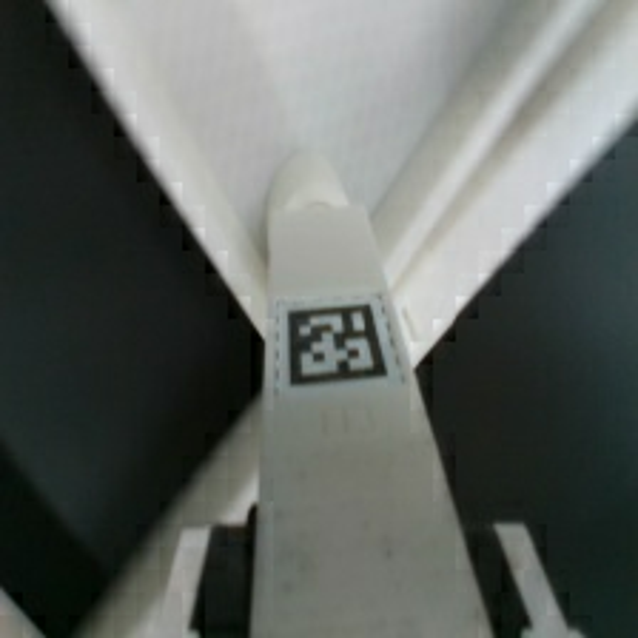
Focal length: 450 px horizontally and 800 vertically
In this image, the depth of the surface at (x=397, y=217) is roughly 0.179 m.
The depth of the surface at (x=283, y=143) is 0.178 m.
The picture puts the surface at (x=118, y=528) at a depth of 0.208 m.
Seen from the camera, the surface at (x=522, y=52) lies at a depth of 0.166 m.
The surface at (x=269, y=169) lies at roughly 0.179 m from the camera.
